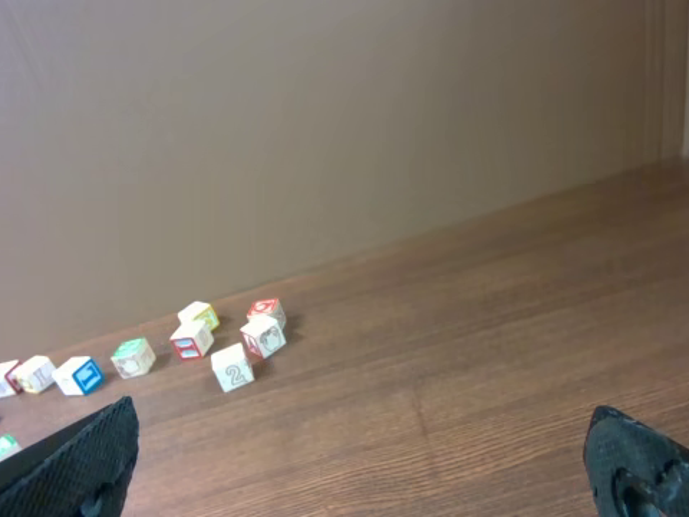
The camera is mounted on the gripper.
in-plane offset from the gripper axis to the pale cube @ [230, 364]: left: 12 centimetres / down: 20 centimetres
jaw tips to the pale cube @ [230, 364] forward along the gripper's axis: 28 centimetres
